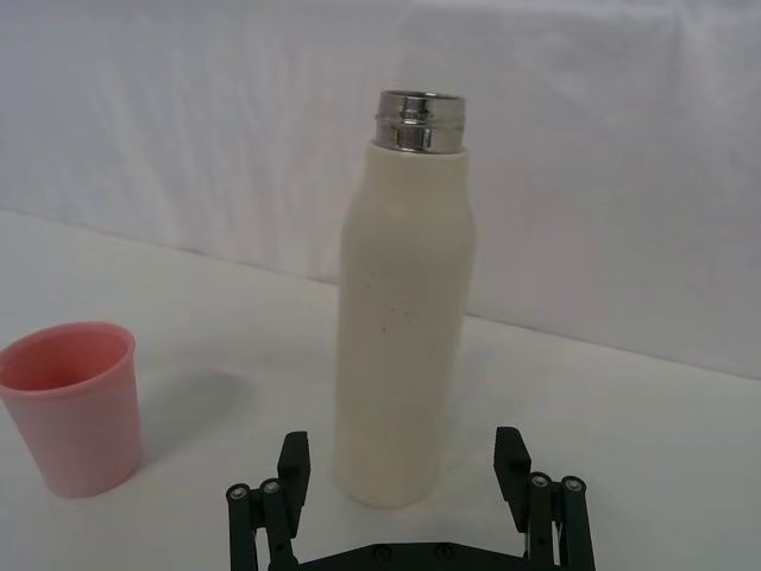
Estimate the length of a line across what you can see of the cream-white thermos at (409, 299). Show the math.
True size ≈ 6.4 cm
Edge pixels: (338, 295), (465, 303)
Size in pixels = sqrt((465 - 338)^2 + (303 - 295)^2) = 127 px
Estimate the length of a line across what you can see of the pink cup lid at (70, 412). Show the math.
True size ≈ 10.1 cm
Edge pixels: (64, 323), (76, 498)
Size in pixels = sqrt((76 - 64)^2 + (498 - 323)^2) = 175 px
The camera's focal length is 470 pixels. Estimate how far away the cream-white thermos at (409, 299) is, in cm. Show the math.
Depth = focal length * true size / size in pixels = 470 * 6.4 / 127 = 23.7 cm
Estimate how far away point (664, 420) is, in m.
0.37
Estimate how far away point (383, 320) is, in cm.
22.1
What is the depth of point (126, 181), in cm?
57.2
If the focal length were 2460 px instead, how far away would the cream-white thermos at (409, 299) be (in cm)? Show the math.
Depth = focal length * true size / size in pixels = 2460 * 6.4 / 127 = 124.0 cm
